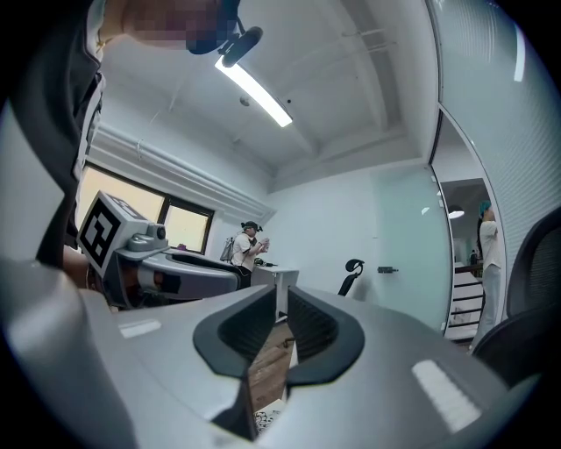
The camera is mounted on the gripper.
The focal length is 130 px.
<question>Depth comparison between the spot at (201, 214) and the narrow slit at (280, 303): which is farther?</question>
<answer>Checking the spot at (201, 214) against the narrow slit at (280, 303), the farther from the camera turns out to be the spot at (201, 214).</answer>
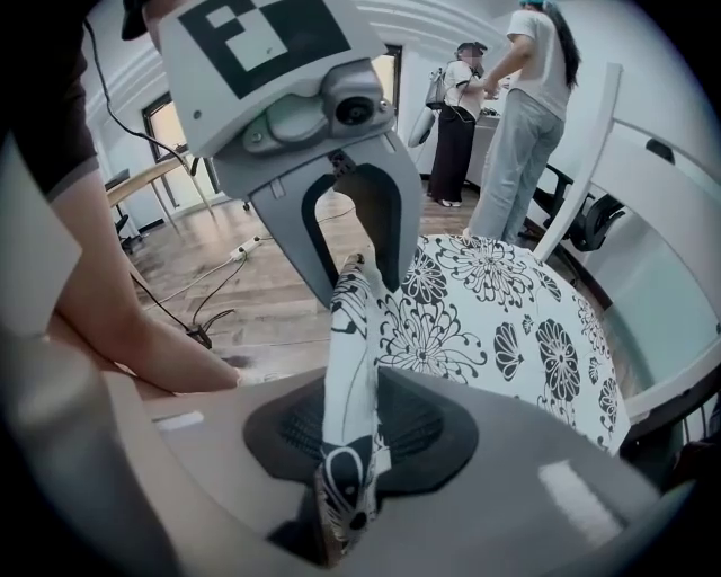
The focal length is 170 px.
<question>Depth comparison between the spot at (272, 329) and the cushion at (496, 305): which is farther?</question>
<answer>Checking the spot at (272, 329) against the cushion at (496, 305), the farther from the camera turns out to be the spot at (272, 329).</answer>
